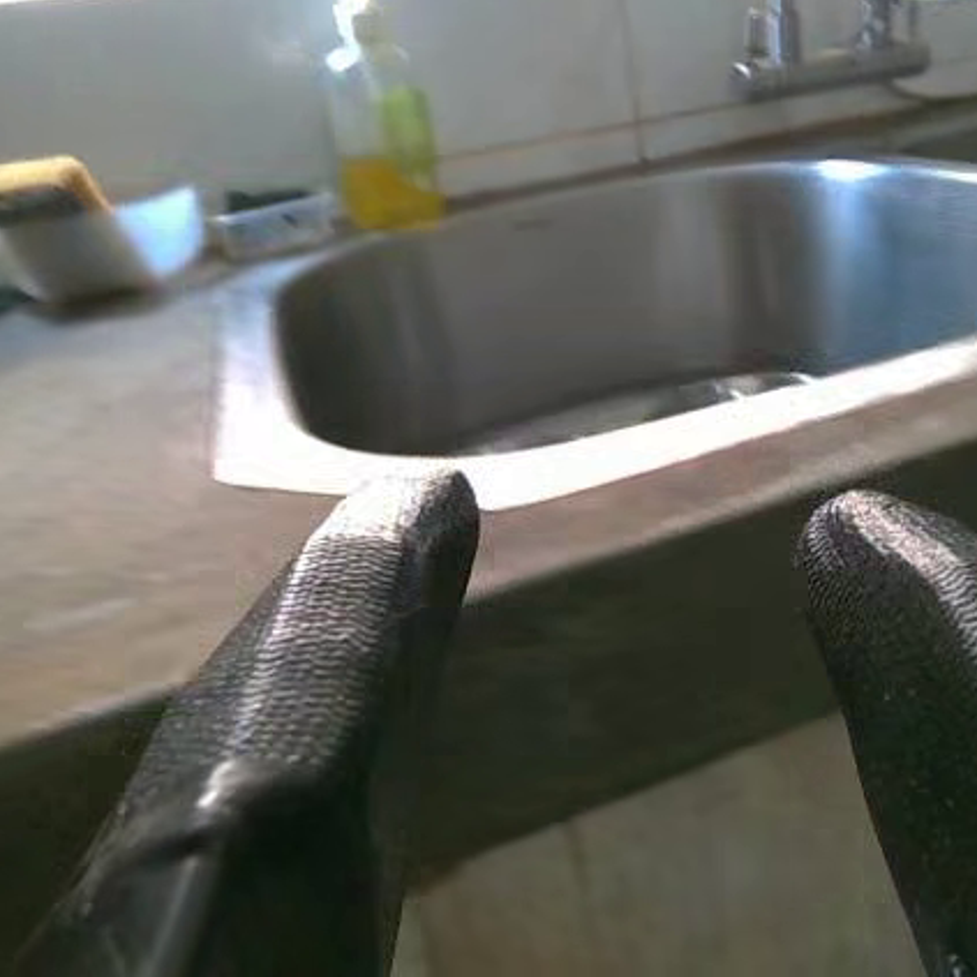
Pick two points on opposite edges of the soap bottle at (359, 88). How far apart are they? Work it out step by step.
Actual size ≈ 6.3 cm
Opposite edges: (325, 93), (415, 81)
Apparent size = √((415 - 325)² + (93 - 81)²) = 91 px
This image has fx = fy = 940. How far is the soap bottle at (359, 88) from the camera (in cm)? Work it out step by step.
Distance = focal length × actual size / apparent size = 940 × 6.3 / 91 = 65.1 cm
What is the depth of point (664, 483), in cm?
24.9
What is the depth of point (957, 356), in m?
0.301
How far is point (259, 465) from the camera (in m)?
0.306
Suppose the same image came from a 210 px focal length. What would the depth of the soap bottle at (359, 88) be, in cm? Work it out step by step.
Distance = focal length × actual size / apparent size = 210 × 6.3 / 91 = 14.5 cm
